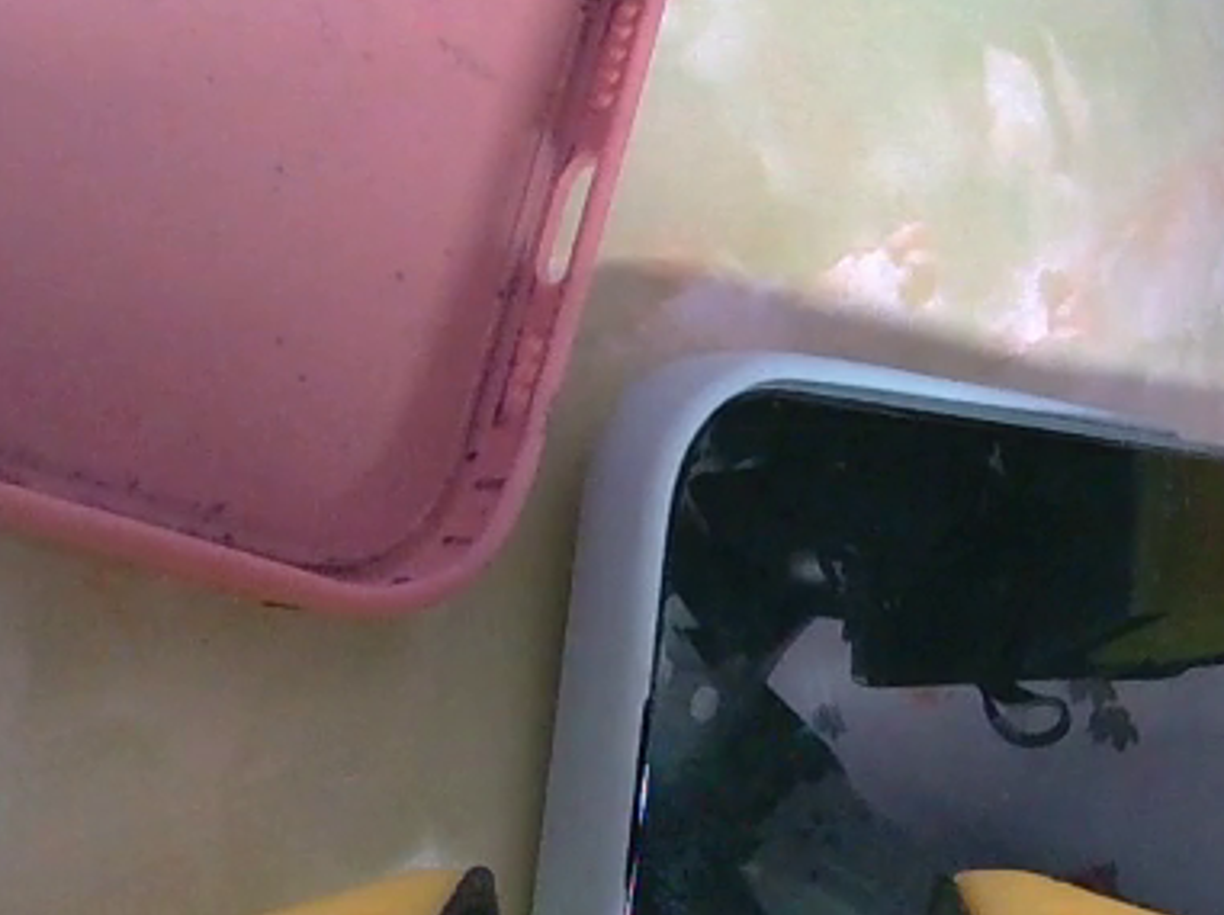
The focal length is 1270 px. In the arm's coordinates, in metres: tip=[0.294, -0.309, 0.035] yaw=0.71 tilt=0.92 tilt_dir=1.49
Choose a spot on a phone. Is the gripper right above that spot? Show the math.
Phone: pixel (962, 627)
Where the gripper would land: (621, 828)
Gap right in the picture ≈ 0.041 m
Gap up in the picture ≈ 0.015 m
Picture right, in the arm's axes = (cos(yaw), sin(yaw)) = (cos(0.71), sin(0.71)) = (0.758, 0.652)
Picture up, in the arm's axes = (-sin(yaw), cos(yaw)) = (-0.652, 0.758)
Move = gap right × picture right + gap up × picture up = 0.041 × (0.758, 0.652) + 0.015 × (-0.652, 0.758) = (0.021, 0.038) m
Target = tip + move = (0.294, -0.309) + (0.021, 0.038) = (0.315, -0.271) m
Length of the move = √(0.021² + 0.038²) = 0.043 m
Lined up (within 0.02 m)? 0.043 ≥ 0.02, so no
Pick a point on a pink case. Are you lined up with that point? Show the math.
Pink case: pixel (162, 56)
Where the gripper would land: (621, 828)
Gap right in the picture ≈ -0.038 m
Gap up in the picture ≈ 0.056 m
Picture right, in the arm's axes = (cos(yaw), sin(yaw)) = (cos(0.71), sin(0.71)) = (0.758, 0.652)
Picture up, in the arm's axes = (-sin(yaw), cos(yaw)) = (-0.652, 0.758)
Move = gap right × picture right + gap up × picture up = -0.038 × (0.758, 0.652) + 0.056 × (-0.652, 0.758) = (-0.065, 0.018) m
Target = tip + move = (0.294, -0.309) + (-0.065, 0.018) = (0.229, -0.291) m
Length of the move = √((-0.065)² + 0.018²) = 0.067 m
Lined up (within 0.02 m)? 0.067 ≥ 0.02, so no
